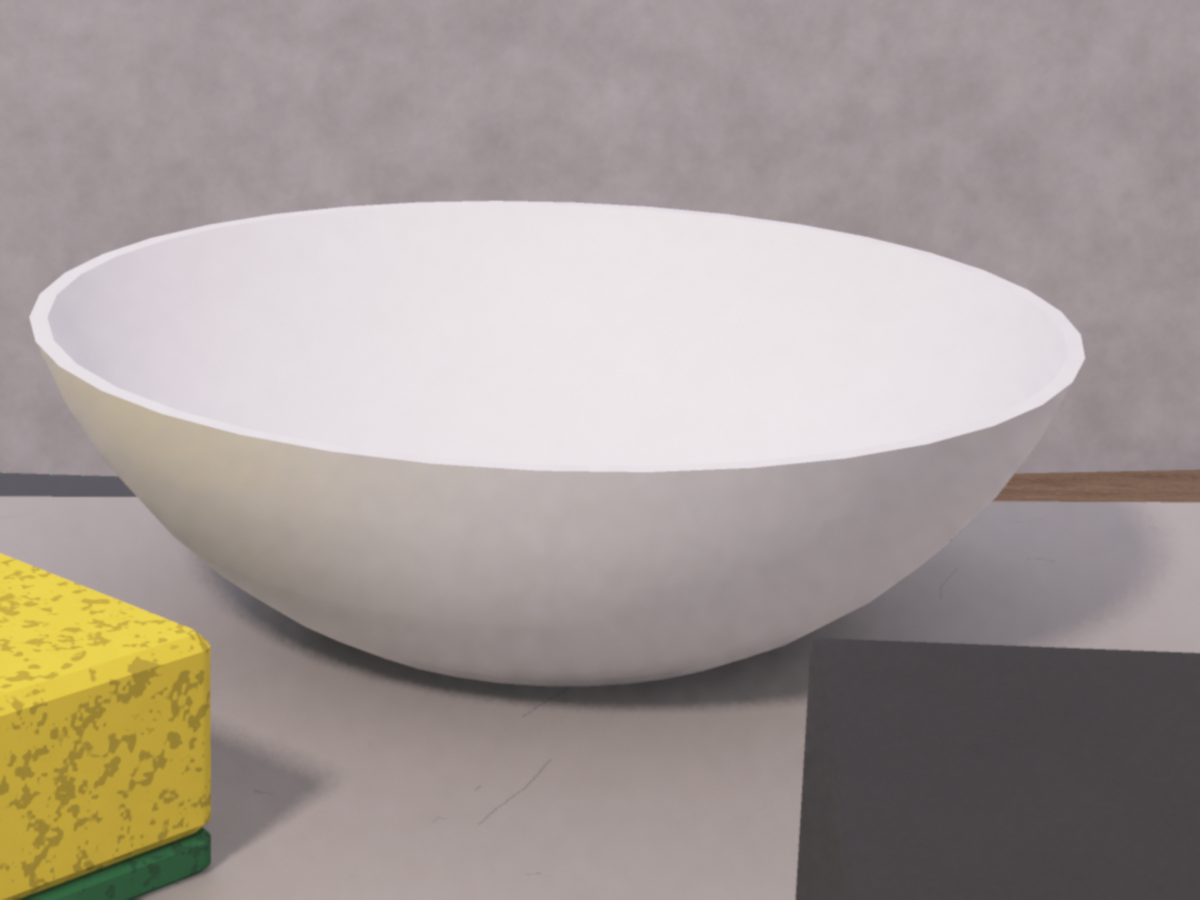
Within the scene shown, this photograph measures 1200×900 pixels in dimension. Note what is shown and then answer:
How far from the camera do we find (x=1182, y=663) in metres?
0.357

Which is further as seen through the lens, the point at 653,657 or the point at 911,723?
the point at 653,657

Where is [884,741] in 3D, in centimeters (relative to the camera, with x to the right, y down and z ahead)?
(3.1, 3.2, 33.0)

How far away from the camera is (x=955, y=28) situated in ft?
9.686

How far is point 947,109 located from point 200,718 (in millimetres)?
2608

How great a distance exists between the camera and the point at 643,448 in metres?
0.599

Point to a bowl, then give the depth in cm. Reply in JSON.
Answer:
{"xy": [554, 385], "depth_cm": 60.8}

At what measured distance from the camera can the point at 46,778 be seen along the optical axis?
406 mm

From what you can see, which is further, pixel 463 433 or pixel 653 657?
pixel 463 433

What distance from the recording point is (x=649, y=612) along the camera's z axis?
0.471m

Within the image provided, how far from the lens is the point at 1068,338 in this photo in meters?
0.529

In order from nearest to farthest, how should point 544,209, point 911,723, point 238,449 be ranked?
point 911,723, point 238,449, point 544,209

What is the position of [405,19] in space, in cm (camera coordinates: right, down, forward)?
(-18.5, -40.9, 285.5)

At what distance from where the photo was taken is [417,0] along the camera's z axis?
2.852 meters

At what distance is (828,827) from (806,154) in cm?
266.9

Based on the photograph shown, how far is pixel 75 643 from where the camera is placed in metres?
0.419

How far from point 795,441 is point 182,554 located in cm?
12.1

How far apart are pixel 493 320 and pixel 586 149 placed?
232.6cm
